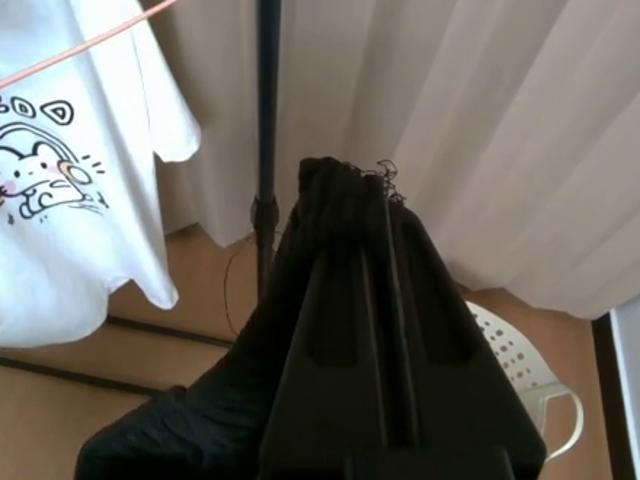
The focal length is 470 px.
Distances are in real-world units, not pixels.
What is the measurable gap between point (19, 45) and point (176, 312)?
0.933m

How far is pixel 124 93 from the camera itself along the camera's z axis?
59.6 centimetres

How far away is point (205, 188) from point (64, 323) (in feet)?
1.516

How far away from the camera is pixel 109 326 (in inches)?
50.17

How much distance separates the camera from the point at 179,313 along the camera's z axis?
1.323 metres

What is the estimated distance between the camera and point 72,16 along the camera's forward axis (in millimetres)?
494

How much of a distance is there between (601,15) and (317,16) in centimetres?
41.8

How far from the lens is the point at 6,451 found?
110.5cm

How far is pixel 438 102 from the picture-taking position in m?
0.848

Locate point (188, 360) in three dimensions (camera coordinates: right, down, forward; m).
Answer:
(-0.344, 0.315, 1.257)

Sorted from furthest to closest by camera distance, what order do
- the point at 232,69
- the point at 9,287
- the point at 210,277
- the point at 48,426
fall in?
the point at 210,277 → the point at 48,426 → the point at 232,69 → the point at 9,287

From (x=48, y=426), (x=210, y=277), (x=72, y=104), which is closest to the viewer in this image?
(x=72, y=104)

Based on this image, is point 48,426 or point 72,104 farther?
point 48,426

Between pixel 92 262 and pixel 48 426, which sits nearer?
pixel 92 262

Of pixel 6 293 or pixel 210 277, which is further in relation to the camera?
pixel 210 277

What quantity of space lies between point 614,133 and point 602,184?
0.155 m

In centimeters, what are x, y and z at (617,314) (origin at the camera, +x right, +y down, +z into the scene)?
(90.5, 22.7, 139.4)

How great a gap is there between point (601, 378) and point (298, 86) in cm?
125.0

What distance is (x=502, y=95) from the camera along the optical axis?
2.667ft

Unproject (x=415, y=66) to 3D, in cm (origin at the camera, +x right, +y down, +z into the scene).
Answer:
(16.2, -29.4, 78.7)

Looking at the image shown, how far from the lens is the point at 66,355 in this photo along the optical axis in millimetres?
1215

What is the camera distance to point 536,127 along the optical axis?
86.1 centimetres

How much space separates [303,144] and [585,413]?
44.17 inches
